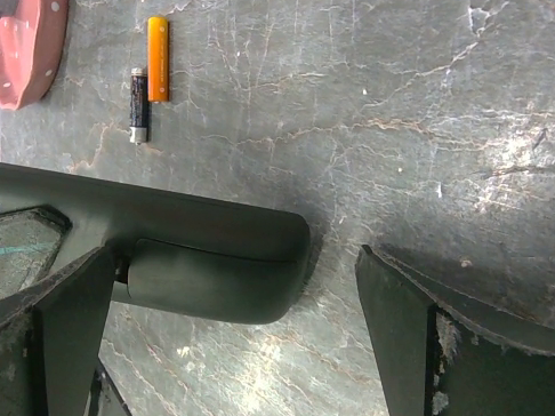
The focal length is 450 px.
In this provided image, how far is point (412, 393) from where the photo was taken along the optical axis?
107 millimetres

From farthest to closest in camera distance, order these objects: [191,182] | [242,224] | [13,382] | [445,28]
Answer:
[191,182] > [242,224] > [445,28] > [13,382]

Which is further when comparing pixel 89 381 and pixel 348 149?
pixel 348 149

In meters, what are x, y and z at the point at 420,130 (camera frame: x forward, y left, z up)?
(0.139, -0.043, 0.024)

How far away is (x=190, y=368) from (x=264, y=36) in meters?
0.174

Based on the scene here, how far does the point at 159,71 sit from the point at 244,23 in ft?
0.201

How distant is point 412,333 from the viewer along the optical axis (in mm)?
107

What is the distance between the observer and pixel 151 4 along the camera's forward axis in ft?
0.791

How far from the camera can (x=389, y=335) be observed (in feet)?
0.399

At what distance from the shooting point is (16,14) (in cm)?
39.0

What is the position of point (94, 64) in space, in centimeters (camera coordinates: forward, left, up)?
(29.9, 12.8, 10.0)

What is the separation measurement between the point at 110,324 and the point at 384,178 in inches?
9.61

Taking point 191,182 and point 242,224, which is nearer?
point 242,224

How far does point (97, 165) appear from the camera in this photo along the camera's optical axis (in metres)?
0.307

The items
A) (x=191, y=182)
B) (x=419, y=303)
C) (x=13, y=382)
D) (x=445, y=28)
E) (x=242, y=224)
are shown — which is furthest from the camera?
(x=191, y=182)

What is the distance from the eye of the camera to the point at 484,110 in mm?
126

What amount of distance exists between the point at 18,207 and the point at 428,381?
0.127 metres

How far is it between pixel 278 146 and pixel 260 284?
2.29 inches

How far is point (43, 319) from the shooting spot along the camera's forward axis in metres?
0.092

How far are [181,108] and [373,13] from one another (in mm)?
116

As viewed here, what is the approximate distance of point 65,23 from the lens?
0.327 meters

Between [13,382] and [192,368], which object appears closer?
[13,382]

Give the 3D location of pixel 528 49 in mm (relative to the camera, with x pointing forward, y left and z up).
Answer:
(118, -64, 40)
